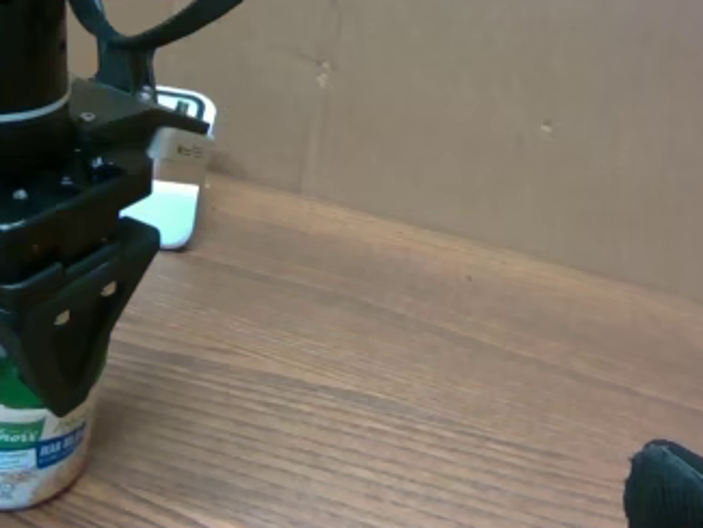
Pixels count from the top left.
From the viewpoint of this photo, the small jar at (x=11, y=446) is 0.263 m away.
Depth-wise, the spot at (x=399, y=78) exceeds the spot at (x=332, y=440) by 0.218 m.
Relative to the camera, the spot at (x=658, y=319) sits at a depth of 0.578 m.
